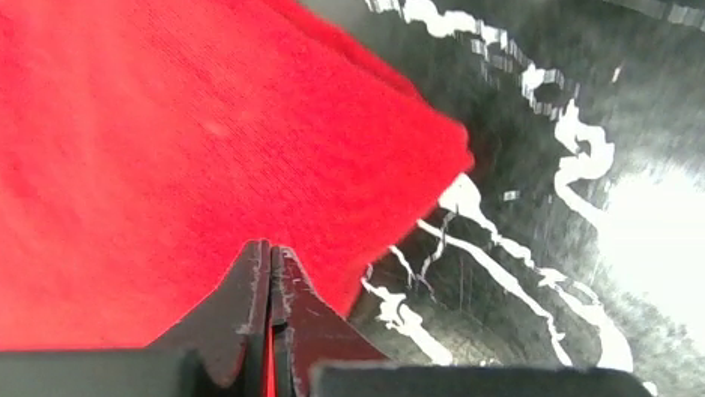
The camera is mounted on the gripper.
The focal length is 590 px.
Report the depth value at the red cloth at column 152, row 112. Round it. about 21 cm
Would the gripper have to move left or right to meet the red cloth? left
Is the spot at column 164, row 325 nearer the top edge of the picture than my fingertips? no
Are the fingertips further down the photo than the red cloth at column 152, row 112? yes
